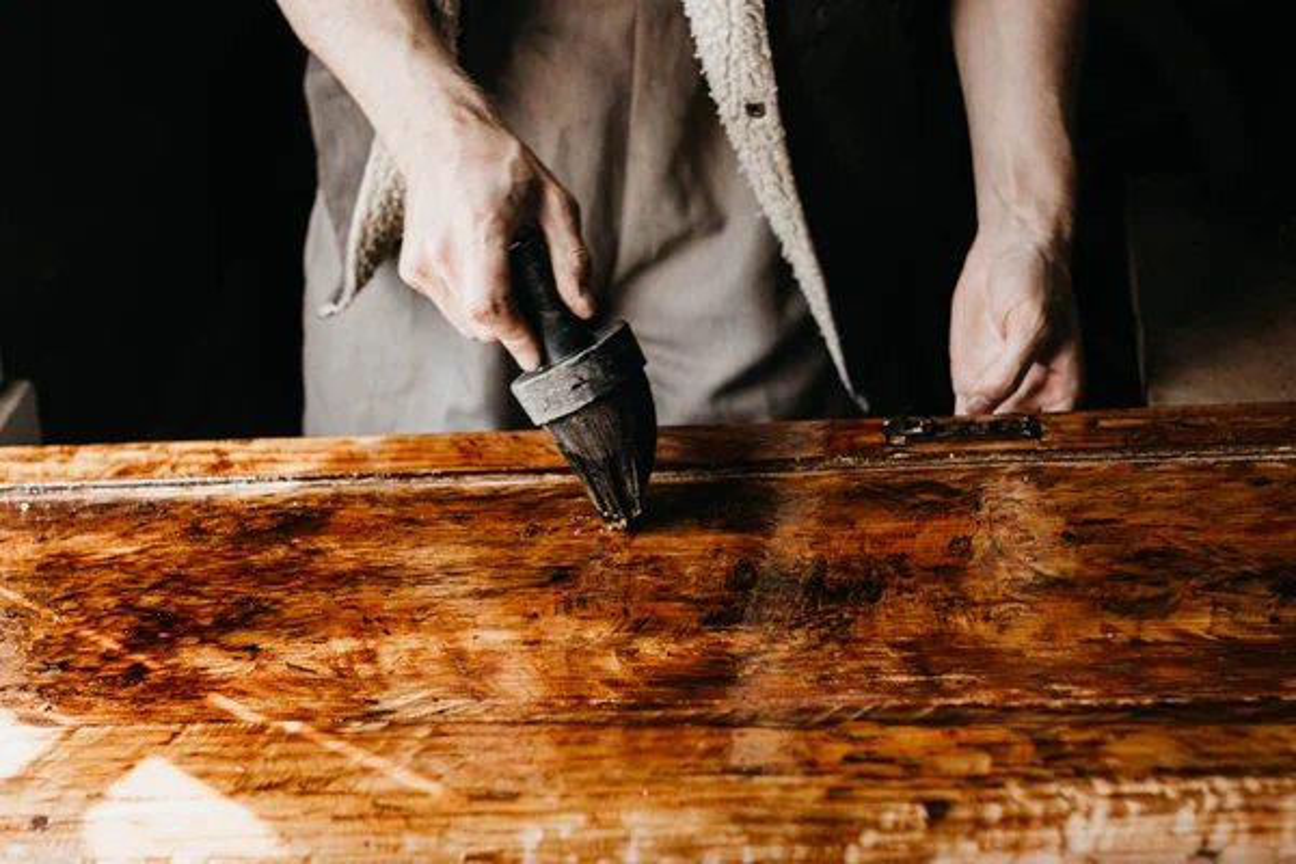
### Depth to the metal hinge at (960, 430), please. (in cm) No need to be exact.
116

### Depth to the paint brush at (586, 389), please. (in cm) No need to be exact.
103

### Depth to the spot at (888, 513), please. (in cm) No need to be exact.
109

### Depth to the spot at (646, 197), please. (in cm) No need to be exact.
133

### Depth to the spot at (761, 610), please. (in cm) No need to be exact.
101

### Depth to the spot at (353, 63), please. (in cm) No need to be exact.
114

